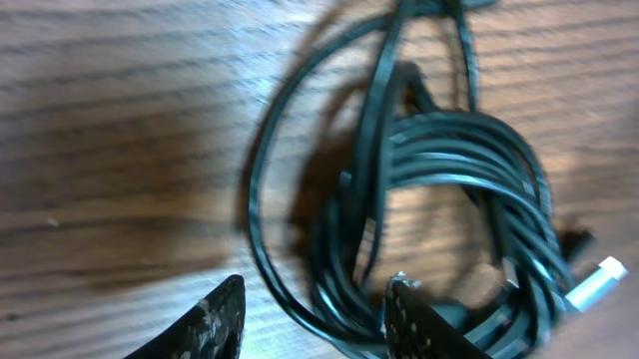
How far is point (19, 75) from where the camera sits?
0.264 ft

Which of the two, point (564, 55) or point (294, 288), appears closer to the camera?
point (294, 288)

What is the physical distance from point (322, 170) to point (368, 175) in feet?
0.061

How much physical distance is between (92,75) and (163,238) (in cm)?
5.0

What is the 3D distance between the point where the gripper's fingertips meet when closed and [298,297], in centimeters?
2.8

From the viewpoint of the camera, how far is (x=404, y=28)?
117mm

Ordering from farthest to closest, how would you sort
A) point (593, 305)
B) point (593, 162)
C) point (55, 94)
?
1. point (593, 305)
2. point (593, 162)
3. point (55, 94)

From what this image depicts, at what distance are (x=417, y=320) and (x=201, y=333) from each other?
44 mm

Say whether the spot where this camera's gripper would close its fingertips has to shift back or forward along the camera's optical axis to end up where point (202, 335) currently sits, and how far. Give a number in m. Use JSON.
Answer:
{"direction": "back", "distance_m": 0.032}

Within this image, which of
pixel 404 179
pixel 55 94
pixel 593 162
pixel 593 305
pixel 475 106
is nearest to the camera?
pixel 55 94

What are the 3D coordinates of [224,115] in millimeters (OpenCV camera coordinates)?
(-30, -20, 100)

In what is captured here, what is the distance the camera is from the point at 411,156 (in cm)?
10.9

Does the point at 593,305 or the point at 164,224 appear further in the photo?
the point at 593,305

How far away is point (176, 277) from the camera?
0.103 meters

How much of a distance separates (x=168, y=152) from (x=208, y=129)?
0.013 metres

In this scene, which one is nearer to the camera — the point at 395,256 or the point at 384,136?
the point at 384,136

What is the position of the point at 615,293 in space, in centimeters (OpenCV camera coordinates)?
(18.6, 7.2, 20.3)

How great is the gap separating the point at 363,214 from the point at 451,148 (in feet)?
0.126

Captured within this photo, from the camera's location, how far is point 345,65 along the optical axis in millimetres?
111

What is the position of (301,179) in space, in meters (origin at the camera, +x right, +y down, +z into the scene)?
(-0.007, 0.000, 0.112)

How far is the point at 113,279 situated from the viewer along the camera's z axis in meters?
0.096

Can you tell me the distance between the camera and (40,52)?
8.1 cm

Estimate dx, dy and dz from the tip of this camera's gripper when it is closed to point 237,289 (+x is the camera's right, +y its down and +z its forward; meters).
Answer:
(-0.021, -0.005, -0.010)

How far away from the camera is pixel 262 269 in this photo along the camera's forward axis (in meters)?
0.111

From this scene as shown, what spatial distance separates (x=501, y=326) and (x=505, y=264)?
1.40 inches

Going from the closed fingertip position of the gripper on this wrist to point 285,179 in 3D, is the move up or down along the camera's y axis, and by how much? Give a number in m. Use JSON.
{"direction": "up", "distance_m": 0.034}

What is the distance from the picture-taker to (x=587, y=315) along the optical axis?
0.196 metres
